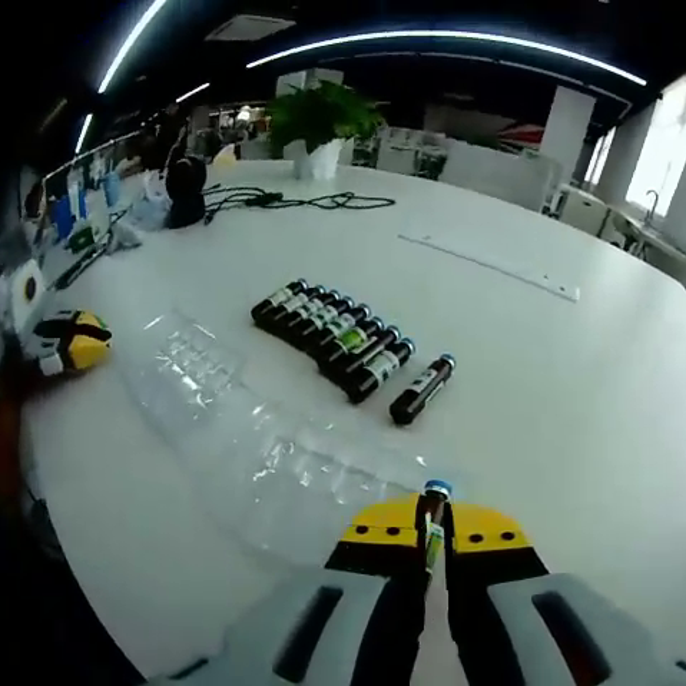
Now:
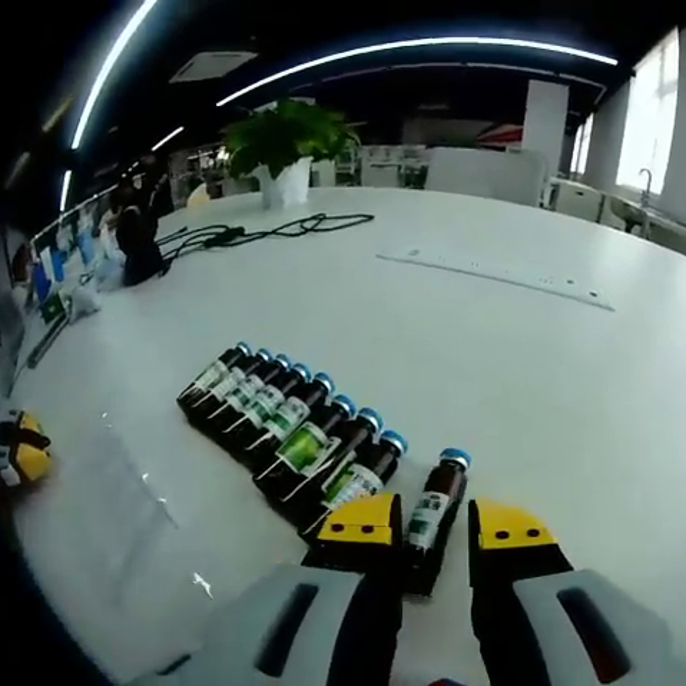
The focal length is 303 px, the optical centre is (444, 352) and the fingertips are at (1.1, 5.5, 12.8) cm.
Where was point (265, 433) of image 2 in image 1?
[328, 333]
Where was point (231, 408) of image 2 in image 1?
[301, 317]
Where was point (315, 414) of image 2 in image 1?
[359, 324]
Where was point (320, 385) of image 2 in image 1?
[362, 310]
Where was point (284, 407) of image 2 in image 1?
[338, 318]
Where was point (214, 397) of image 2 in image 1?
[286, 309]
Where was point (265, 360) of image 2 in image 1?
[321, 292]
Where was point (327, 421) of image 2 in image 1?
[367, 329]
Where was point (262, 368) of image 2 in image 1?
[320, 296]
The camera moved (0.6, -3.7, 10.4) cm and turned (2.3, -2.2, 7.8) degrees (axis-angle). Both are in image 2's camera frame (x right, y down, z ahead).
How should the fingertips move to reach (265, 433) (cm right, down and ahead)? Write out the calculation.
Match in image 1: (328, 333)
Lens distortion: too large to triangulate
Depth ≈ 13.4 cm
Right of the camera ≈ -9.3 cm
Down from the camera ≈ 4.2 cm
Offset = (right, down, depth) - fingertips = (-9.3, 4.2, 13.4) - (1.1, 5.5, 12.8) = (-10.4, -1.3, 0.6) cm
If I closed now, would that point be between the fingertips? no
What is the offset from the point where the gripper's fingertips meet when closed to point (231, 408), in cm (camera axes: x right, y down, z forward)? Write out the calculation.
Match in image 1: (301, 317)
Lens distortion: too large to triangulate
Depth ≈ 14.2 cm
Right of the camera ≈ -12.4 cm
Down from the camera ≈ 3.3 cm
Offset = (right, down, depth) - fingertips = (-12.4, 3.3, 14.2) - (1.1, 5.5, 12.8) = (-13.5, -2.2, 1.4) cm
If I closed now, would that point be between the fingertips? no
